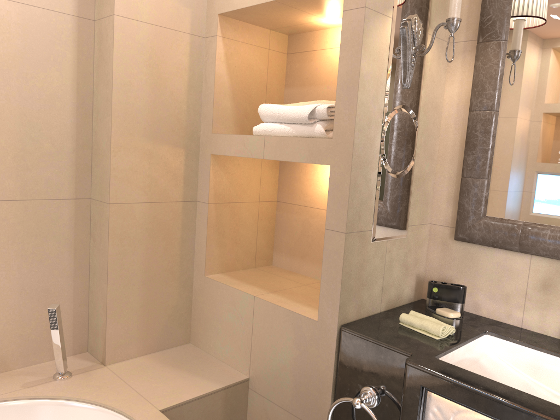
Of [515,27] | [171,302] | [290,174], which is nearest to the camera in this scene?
[515,27]

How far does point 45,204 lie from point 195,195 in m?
0.55

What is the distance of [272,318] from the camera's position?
1669 mm

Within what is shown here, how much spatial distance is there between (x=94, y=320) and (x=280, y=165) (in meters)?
0.99

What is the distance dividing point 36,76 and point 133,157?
40 centimetres

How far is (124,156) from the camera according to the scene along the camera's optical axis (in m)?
1.72

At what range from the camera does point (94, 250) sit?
1804mm

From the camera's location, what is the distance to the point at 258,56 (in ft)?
6.51

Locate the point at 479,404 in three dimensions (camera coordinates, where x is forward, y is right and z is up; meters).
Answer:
(1.11, 0.46, -0.45)

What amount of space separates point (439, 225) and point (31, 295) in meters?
1.47

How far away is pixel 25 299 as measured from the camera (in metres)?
1.70

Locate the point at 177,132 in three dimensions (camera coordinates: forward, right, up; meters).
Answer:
(1.86, -0.39, 0.30)

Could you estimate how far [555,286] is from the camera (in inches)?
58.3

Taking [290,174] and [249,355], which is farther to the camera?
[290,174]

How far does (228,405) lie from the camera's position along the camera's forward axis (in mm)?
1713

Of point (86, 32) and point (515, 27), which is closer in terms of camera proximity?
point (515, 27)

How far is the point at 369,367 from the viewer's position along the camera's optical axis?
4.54 feet

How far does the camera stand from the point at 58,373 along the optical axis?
166 cm

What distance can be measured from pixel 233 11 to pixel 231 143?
0.48 metres

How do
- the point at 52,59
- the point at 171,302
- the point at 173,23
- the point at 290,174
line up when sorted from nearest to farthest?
the point at 52,59, the point at 173,23, the point at 171,302, the point at 290,174

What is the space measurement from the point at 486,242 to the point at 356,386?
2.09 feet

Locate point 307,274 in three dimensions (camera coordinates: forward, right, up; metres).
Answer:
(2.05, 0.11, -0.27)
